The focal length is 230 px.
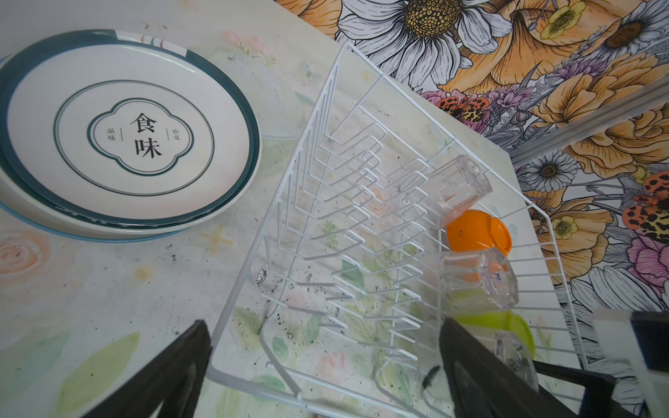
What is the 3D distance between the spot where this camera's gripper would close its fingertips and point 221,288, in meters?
0.17

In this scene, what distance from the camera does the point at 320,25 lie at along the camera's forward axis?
486 millimetres

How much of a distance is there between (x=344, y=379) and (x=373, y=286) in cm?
10.7

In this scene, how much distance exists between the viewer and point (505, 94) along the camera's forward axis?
0.61m

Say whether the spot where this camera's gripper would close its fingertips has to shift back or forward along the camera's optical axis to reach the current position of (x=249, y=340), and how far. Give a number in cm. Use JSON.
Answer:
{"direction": "forward", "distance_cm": 13.5}

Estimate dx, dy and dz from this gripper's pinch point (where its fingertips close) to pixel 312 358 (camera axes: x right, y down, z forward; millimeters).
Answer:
(-14, 107, 157)

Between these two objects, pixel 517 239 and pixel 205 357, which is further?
pixel 517 239

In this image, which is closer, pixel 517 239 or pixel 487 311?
pixel 487 311

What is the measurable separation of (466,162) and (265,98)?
0.30 meters

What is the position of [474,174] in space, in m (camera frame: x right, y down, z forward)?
(0.215, -0.036, 0.340)

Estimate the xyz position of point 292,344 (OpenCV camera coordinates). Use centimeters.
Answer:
(-3.5, 14.1, 24.7)

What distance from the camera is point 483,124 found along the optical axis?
0.70 meters

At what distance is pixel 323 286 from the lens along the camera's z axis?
287mm

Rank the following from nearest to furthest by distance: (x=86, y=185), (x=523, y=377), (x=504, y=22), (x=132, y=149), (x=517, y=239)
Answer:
1. (x=86, y=185)
2. (x=132, y=149)
3. (x=523, y=377)
4. (x=504, y=22)
5. (x=517, y=239)

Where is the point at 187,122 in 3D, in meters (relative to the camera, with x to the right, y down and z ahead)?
(-0.145, -0.077, 0.246)

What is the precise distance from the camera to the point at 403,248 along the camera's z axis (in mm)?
374

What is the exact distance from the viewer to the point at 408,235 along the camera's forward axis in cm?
39.2

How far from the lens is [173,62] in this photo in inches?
9.90

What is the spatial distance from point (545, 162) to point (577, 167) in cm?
7.9

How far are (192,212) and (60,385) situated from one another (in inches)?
5.42

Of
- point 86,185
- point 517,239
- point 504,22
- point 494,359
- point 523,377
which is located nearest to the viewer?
point 494,359

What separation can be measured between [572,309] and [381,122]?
529mm

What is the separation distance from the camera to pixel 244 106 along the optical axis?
0.27m

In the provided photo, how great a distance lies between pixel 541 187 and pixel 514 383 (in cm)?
91.1

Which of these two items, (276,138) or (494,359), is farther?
(276,138)

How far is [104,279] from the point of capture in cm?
19.3

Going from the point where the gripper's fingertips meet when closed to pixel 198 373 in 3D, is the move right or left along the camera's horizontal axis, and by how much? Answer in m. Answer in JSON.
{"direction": "left", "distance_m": 0.046}
